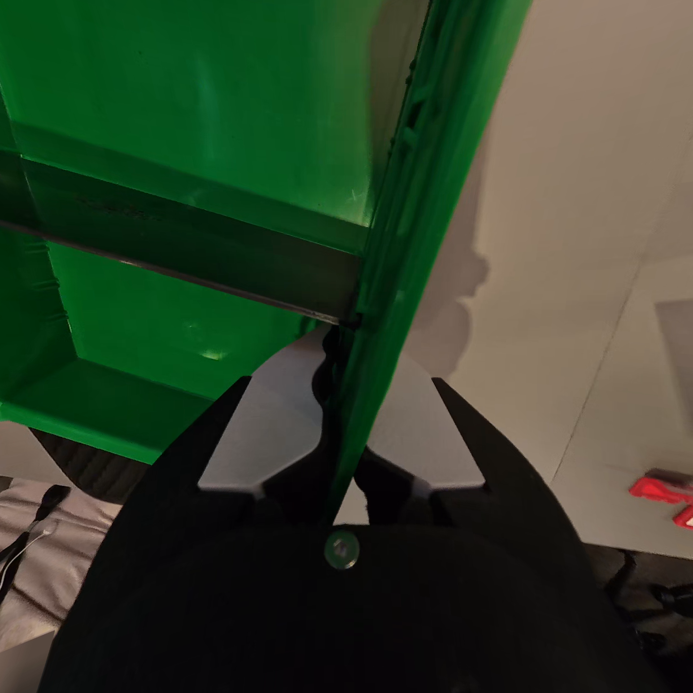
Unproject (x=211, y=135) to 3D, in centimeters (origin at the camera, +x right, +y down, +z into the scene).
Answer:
(-6.0, -9.4, 12.9)

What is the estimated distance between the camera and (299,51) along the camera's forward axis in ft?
0.366

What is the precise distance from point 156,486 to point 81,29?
0.183 meters

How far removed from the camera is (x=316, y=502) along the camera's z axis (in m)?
0.086

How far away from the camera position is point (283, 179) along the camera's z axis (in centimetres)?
13.3

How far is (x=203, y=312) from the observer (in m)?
0.176

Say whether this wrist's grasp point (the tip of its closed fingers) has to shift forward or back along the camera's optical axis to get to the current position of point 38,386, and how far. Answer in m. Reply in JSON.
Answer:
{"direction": "forward", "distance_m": 0.044}

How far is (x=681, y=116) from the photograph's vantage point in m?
0.115

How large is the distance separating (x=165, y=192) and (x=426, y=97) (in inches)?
5.20

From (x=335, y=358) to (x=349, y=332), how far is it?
18 millimetres

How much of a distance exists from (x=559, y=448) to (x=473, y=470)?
7.37 inches

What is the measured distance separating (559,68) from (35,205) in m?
0.215

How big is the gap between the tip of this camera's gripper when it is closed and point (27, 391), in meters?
0.208

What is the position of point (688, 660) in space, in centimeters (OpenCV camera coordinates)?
(113.9, 104.5, 96.7)

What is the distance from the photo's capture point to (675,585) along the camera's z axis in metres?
1.280

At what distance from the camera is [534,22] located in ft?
0.362

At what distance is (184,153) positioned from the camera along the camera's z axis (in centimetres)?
13.4

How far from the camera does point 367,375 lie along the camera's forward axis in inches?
2.71

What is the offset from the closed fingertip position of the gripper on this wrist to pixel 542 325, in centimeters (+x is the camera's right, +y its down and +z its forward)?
(11.3, -0.5, 2.0)

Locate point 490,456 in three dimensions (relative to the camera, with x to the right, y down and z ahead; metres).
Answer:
(0.035, 0.027, 0.070)

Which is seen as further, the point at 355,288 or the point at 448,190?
the point at 355,288

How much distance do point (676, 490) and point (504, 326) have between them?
0.216 meters

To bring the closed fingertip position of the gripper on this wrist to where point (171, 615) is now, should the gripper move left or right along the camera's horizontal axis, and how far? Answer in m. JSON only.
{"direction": "left", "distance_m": 0.024}

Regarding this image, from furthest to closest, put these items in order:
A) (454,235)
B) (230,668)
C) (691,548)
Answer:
(691,548)
(454,235)
(230,668)

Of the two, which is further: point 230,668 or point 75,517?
point 75,517

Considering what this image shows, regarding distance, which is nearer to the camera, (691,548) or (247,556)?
(247,556)

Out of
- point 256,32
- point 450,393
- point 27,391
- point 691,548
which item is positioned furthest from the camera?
point 691,548
